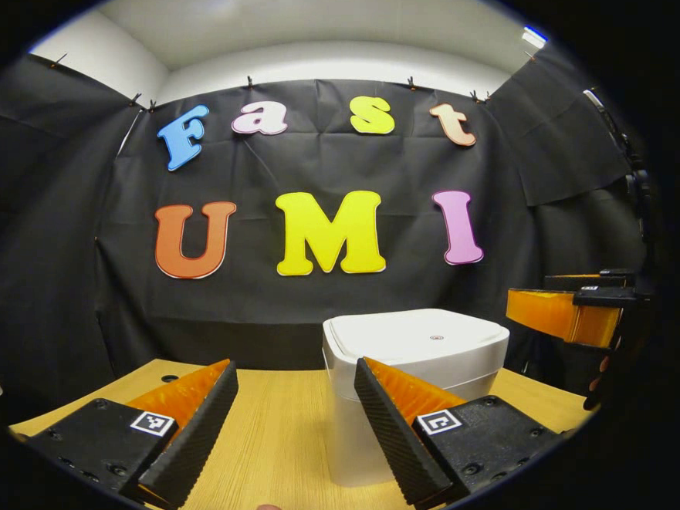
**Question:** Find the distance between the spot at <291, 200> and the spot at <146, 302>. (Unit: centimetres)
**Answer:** 62.5

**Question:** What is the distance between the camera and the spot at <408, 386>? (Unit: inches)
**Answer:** 4.4

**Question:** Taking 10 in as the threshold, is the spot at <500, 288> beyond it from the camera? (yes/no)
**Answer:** Yes

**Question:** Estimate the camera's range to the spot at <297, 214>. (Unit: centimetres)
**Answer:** 77.0

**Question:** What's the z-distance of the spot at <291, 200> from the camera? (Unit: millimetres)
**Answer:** 773

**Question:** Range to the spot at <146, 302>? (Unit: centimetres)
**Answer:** 60.4

